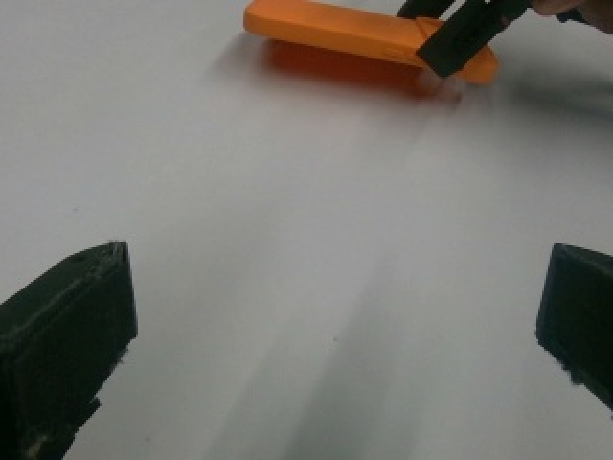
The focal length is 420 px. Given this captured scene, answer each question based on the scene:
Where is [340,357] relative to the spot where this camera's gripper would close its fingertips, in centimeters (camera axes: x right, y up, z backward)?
(0.5, -4.1, -4.6)

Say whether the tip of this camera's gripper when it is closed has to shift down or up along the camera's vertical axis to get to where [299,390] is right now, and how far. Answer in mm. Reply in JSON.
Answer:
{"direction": "down", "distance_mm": 50}

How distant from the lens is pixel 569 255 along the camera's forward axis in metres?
0.083

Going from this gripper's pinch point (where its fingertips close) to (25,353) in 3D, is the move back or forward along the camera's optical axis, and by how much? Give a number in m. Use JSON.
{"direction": "back", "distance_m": 0.057}

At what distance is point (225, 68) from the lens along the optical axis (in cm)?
26.9

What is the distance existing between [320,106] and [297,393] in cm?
17.4

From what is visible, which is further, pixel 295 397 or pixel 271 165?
pixel 271 165

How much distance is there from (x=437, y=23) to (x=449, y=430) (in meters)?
0.247

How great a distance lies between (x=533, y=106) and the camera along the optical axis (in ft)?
0.952

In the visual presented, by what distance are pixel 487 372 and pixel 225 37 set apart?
265 mm

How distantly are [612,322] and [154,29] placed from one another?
0.310m

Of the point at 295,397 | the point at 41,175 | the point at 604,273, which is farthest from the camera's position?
the point at 41,175

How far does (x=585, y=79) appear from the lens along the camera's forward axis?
1.065ft

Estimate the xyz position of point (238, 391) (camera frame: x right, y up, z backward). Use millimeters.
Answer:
(-24, -57, -147)

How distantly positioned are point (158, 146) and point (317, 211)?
0.091 meters

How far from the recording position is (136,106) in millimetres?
234

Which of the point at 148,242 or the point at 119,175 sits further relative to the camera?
the point at 119,175

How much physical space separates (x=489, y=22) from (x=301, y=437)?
211 millimetres

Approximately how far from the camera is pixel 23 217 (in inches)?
7.02

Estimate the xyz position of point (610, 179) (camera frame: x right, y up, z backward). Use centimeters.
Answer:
(18.3, 3.1, -25.2)

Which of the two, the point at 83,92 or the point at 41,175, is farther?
the point at 83,92

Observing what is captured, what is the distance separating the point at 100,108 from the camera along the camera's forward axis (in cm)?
23.0

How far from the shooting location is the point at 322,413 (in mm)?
146

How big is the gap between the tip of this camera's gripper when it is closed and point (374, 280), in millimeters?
75

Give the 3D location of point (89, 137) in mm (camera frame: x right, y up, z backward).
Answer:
(-114, 49, -214)

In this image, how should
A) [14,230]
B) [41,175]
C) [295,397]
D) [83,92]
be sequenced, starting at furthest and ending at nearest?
[83,92] → [41,175] → [14,230] → [295,397]

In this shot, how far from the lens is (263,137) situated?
23.3cm
